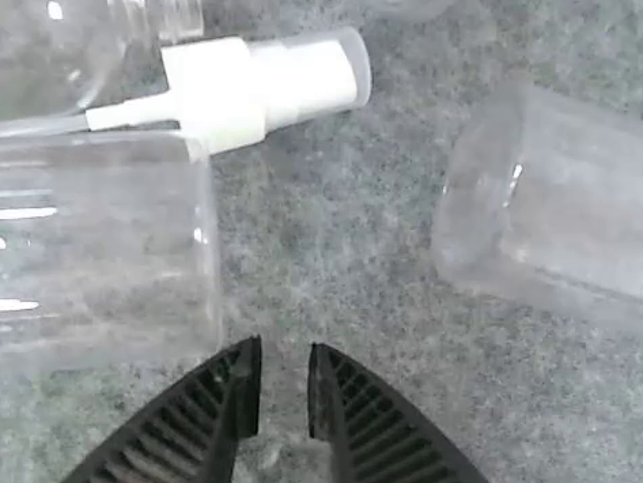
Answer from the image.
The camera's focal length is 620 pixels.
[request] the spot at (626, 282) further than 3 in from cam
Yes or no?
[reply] yes
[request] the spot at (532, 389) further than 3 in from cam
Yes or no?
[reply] yes
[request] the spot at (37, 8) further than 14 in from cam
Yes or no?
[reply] no
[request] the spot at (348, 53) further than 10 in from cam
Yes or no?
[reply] no
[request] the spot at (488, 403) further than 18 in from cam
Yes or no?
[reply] no
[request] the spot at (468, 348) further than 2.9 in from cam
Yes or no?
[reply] yes
